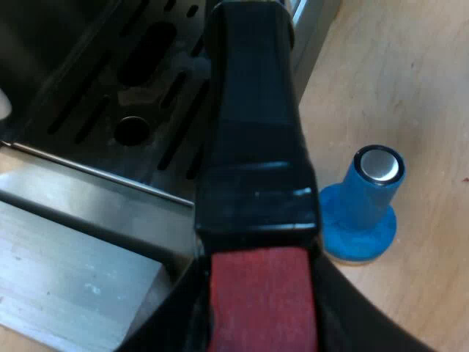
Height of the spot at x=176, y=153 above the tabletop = 58 mm
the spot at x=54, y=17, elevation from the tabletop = 85 mm
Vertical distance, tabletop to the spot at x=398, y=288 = 0 mm
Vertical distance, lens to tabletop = 248 mm
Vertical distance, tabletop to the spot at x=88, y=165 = 58 mm
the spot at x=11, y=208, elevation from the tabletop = 52 mm
